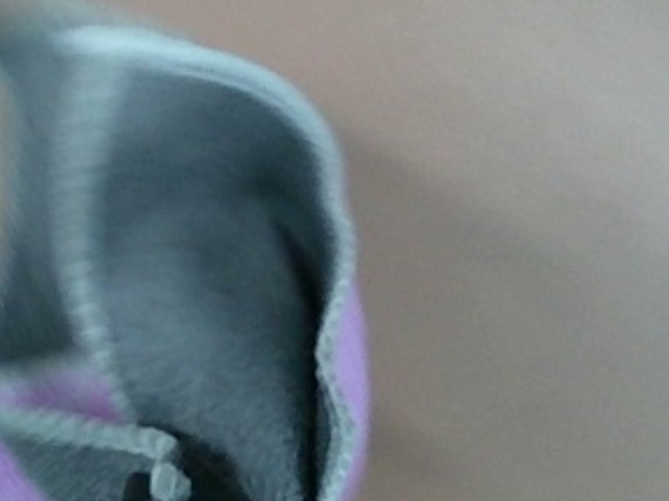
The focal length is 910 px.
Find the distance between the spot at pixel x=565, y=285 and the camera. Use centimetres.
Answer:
42.5 centimetres.
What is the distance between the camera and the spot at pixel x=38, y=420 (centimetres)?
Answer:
16.3 centimetres.
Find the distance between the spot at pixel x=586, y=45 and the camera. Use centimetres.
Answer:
38.5 centimetres.
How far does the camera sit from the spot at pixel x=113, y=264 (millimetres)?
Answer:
179 millimetres.
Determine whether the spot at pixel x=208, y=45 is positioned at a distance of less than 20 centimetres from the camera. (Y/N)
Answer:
N.
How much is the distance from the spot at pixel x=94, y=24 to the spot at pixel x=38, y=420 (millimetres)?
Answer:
239 millimetres.
